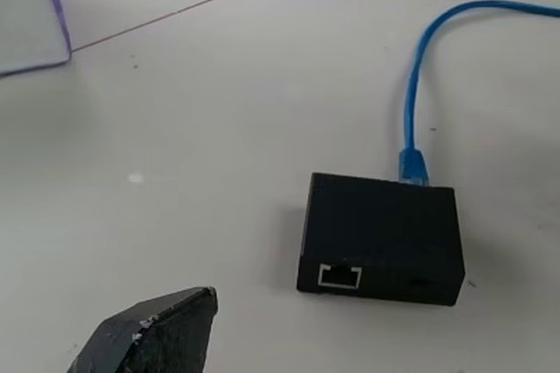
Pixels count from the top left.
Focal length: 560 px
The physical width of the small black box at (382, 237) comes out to 5 cm.
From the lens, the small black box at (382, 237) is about 19 cm away.
